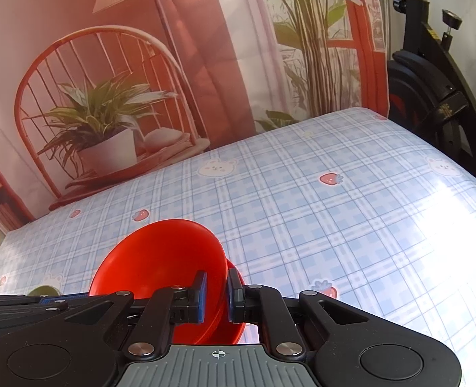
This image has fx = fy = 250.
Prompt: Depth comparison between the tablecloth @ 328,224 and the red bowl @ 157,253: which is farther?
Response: The tablecloth

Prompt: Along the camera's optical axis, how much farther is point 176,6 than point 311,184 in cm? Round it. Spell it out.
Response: Five centimetres

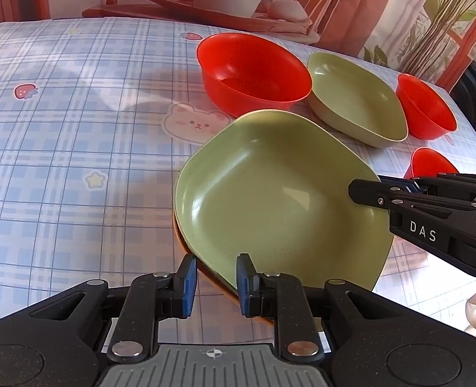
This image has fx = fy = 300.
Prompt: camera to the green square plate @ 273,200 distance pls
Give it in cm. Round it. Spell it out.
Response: Twenty centimetres

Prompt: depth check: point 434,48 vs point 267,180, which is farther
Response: Point 434,48

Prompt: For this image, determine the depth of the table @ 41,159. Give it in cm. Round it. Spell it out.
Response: Twenty-one centimetres

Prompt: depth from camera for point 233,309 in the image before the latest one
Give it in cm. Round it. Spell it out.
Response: Nine centimetres

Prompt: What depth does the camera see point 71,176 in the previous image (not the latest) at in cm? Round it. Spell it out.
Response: Fifty-three centimetres

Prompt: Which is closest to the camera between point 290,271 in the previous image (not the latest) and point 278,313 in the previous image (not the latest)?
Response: Point 278,313 in the previous image (not the latest)

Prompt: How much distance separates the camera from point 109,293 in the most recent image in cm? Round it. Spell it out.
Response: Nine centimetres

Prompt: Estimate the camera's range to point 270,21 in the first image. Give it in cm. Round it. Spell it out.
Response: Forty-three centimetres

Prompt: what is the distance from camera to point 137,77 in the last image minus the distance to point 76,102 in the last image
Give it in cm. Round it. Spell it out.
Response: Four centimetres

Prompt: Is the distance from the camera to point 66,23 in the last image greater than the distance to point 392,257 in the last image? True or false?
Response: True

